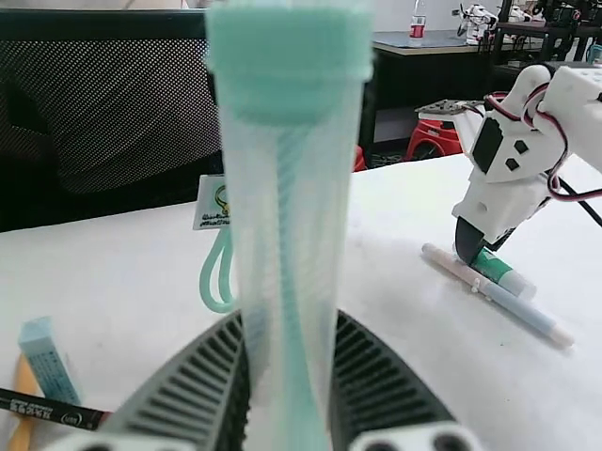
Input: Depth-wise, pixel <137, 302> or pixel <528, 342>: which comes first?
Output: pixel <528, 342>
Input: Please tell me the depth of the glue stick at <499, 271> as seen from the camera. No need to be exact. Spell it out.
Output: three hundred twenty-two millimetres
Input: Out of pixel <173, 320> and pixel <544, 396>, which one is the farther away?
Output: pixel <173, 320>
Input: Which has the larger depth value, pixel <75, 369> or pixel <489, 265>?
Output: pixel <489, 265>
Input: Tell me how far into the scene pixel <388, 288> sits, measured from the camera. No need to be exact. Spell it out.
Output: three hundred twenty-six millimetres
